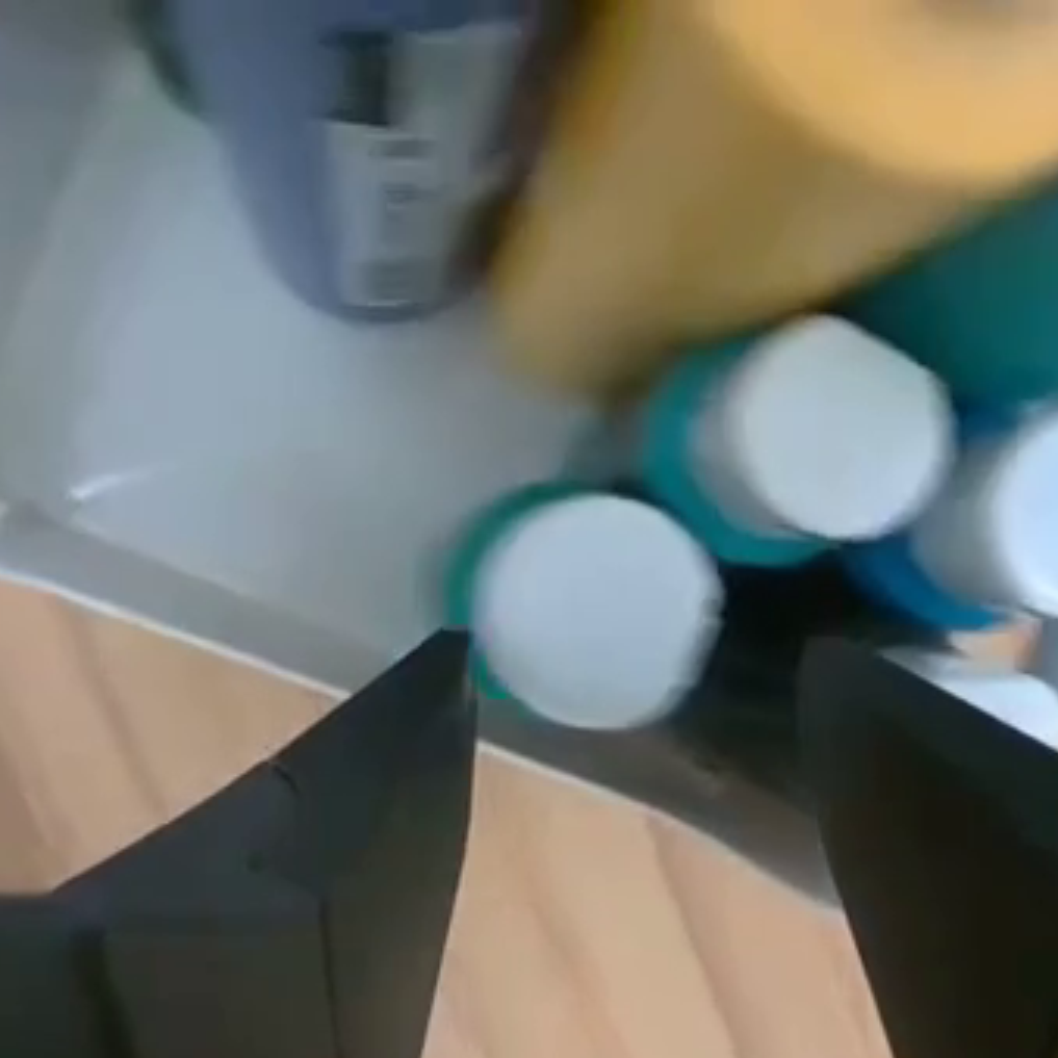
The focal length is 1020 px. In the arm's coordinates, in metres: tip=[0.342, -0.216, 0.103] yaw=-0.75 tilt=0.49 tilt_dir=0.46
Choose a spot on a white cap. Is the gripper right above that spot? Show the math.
White cap: at (600, 582)
Going straight down, the gripper lands at: (647, 737)
Gap right in the picture ~ -0.006 m
Gap up in the picture ~ 0.018 m
Picture right, in the arm's axes = (cos(yaw), sin(yaw)) = (cos(-0.75), sin(-0.75)) = (0.732, -0.682)
Picture up, in the arm's axes = (-sin(yaw), cos(yaw)) = (0.682, 0.732)
Move = gap right * picture right + gap up * picture up = -0.006 * (0.732, -0.682) + 0.018 * (0.682, 0.732) = (0.008, 0.017) m
Target = tip + move = (0.342, -0.216) + (0.008, 0.017) = (0.350, -0.199) m
Length of the move = sqrt(0.008**2 + 0.017**2) = 0.019 m
Lined up (within 0.02 m)? 0.019 < 0.02, so yes
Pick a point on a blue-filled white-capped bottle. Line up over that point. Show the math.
Blue-filled white-capped bottle: at (800, 422)
Going straight down, the gripper lands at: (647, 737)
Gap right in the picture ~ 0.019 m
Gap up in the picture ~ 0.037 m
Picture right, in the arm's axes = (cos(yaw), sin(yaw)) = (cos(-0.75), sin(-0.75)) = (0.732, -0.682)
Picture up, in the arm's axes = (-sin(yaw), cos(yaw)) = (0.682, 0.732)
Move = gap right * picture right + gap up * picture up = 0.019 * (0.732, -0.682) + 0.037 * (0.682, 0.732) = (0.039, 0.014) m
Target = tip + move = (0.342, -0.216) + (0.039, 0.014) = (0.381, -0.202) m
Length of the move = sqrt(0.039**2 + 0.014**2) = 0.041 m
Lined up to begin with (within 0.02 m)? 0.041 >= 0.02, so no
